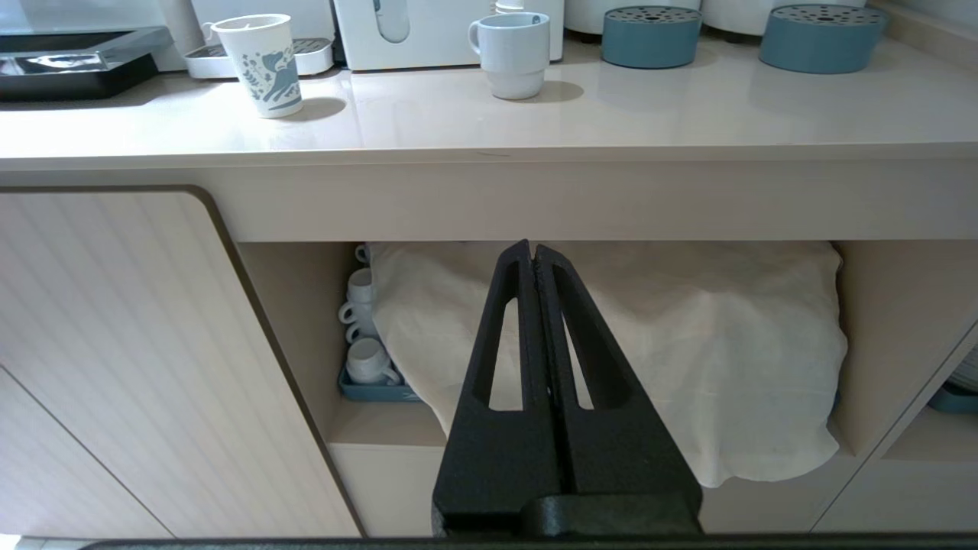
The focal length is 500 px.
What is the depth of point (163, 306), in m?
0.589
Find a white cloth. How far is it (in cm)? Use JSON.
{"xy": [718, 308], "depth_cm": 69.0}
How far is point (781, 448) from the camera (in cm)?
72.6
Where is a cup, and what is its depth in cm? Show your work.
Position in the image: (510, 35)
Edge pixels: (479, 55), (549, 55)
Size in pixels = 549 - 479 = 70 px
Physical size ~ 7.3 cm
Depth = focal length * physical size / size in pixels = 500 * 7.3 / 70 = 52.1 cm
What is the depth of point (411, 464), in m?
0.795
